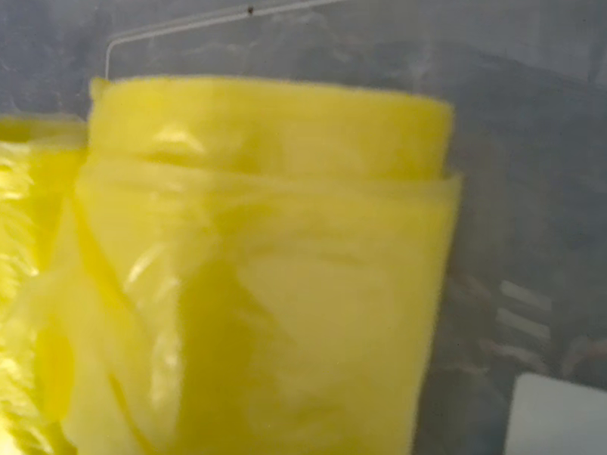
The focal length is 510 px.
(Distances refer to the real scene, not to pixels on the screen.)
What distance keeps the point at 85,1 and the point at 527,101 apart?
4.00 inches

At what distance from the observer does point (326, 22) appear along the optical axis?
9.9 centimetres

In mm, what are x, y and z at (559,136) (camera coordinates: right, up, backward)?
(37, 12, -85)

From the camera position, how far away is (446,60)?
0.09 m

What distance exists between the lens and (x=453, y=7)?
9.0 cm

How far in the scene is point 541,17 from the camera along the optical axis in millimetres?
85

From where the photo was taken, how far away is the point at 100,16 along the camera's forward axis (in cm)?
12.2

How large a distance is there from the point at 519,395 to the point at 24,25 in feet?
0.47

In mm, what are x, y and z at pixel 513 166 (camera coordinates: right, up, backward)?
(32, 8, -87)

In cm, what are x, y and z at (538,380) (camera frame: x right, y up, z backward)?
(3.7, -2.3, -8.7)

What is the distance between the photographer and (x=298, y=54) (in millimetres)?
101

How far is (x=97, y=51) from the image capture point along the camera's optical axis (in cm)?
12.4

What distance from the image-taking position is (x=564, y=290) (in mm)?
85

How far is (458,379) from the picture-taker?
9.3 centimetres
